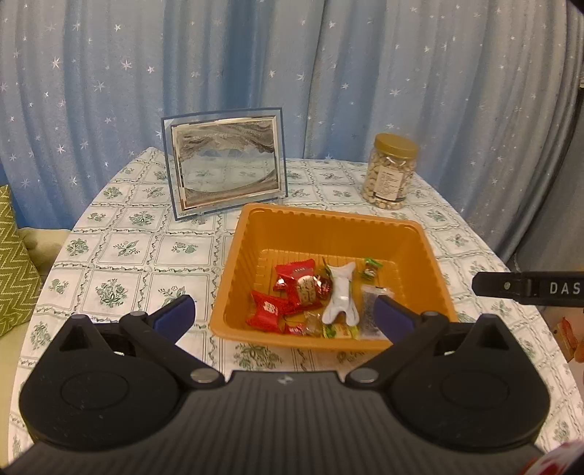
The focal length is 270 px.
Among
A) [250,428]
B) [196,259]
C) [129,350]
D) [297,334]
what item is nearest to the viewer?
[250,428]

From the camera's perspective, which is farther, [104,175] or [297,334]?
[104,175]

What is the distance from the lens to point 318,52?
562 millimetres

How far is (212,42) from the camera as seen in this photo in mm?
527

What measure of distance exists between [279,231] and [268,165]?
0.498ft

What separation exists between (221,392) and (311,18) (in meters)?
0.69

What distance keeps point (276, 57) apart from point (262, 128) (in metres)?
0.23

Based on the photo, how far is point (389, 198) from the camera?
1.727 feet

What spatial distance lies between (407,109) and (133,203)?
0.74 meters

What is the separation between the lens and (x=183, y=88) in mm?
588

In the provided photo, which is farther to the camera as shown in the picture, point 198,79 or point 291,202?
point 198,79

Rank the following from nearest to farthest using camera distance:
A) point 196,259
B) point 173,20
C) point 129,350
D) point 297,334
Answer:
point 129,350 → point 297,334 → point 196,259 → point 173,20

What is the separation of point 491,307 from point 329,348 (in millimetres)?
320

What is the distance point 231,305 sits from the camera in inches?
10.65

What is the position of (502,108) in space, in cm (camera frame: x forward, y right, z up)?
(70.5, 82.4, 46.5)

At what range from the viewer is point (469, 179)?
0.81 metres

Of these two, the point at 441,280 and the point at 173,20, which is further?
the point at 173,20

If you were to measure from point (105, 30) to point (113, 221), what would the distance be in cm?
50.5

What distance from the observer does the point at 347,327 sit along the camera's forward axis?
302 millimetres

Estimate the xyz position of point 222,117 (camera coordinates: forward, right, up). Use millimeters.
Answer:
(422, -104, 190)

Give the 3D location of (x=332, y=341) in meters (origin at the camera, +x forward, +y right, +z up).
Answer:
(0.237, 0.044, -0.103)

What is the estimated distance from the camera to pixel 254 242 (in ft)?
1.26

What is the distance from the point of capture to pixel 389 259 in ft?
1.34
